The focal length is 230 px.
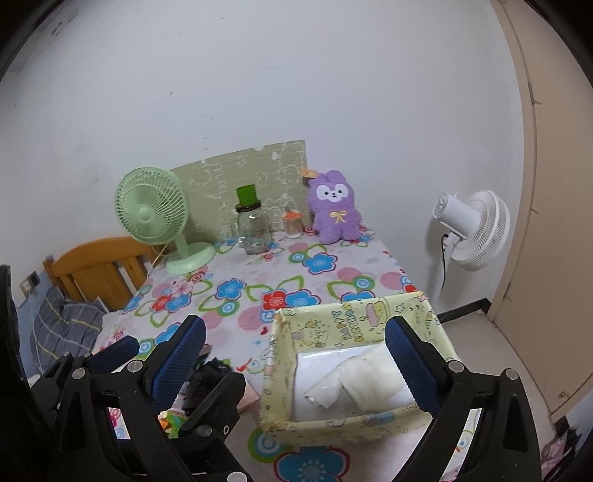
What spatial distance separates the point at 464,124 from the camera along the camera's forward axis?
1.881 ft

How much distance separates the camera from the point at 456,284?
953mm

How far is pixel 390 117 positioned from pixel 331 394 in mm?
747

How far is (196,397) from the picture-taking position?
23.9 cm

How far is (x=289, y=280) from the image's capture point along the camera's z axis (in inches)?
19.82

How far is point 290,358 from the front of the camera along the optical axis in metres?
0.273

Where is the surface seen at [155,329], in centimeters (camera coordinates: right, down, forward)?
(-30.3, 16.4, 41.1)

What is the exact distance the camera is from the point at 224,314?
433 millimetres

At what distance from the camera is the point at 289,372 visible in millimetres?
258

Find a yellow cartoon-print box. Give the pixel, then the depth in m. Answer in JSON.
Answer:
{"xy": [371, 323], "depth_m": 0.280}

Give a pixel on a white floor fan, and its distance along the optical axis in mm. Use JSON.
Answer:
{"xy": [471, 230], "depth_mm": 570}

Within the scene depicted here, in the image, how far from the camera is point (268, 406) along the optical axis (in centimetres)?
17.2

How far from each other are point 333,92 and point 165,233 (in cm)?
62.4

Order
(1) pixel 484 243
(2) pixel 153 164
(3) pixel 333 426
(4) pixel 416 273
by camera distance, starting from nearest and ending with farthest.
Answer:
(3) pixel 333 426 < (1) pixel 484 243 < (2) pixel 153 164 < (4) pixel 416 273

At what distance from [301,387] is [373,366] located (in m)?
0.099

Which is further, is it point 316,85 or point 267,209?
point 267,209

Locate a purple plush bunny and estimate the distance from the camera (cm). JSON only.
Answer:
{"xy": [335, 210], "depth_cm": 60.3}

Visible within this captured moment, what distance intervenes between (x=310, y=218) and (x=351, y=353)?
20.48 inches

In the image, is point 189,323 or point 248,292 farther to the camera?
point 248,292

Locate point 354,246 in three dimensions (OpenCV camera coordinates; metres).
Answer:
(0.159, -0.021, 0.591)
